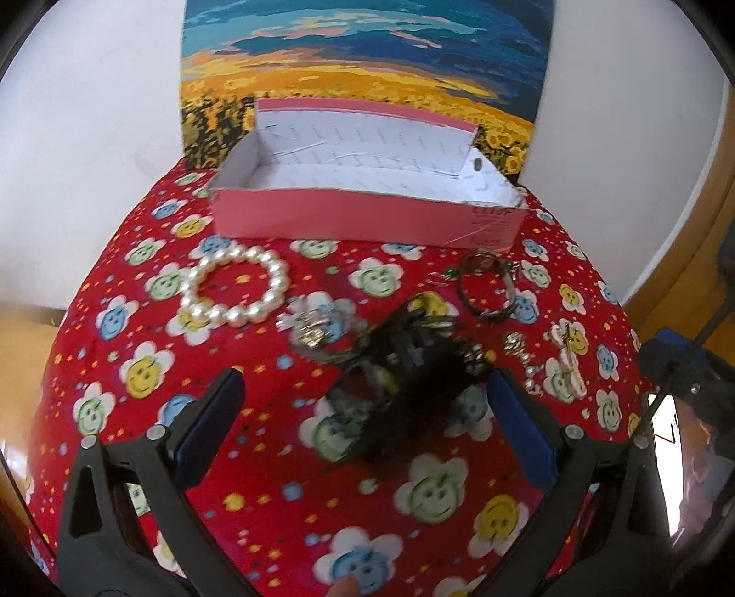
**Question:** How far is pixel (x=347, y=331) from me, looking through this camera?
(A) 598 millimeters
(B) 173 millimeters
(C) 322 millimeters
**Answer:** B

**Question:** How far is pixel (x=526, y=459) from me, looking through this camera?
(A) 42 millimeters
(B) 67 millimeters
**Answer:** B

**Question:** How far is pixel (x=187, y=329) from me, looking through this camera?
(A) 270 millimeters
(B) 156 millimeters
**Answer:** B

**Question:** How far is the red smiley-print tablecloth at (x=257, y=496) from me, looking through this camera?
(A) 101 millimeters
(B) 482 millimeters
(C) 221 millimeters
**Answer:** A

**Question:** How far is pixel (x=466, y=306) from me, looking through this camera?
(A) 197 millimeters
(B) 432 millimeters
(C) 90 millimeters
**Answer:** A

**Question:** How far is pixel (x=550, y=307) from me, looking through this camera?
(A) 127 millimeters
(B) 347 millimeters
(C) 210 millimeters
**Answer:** C

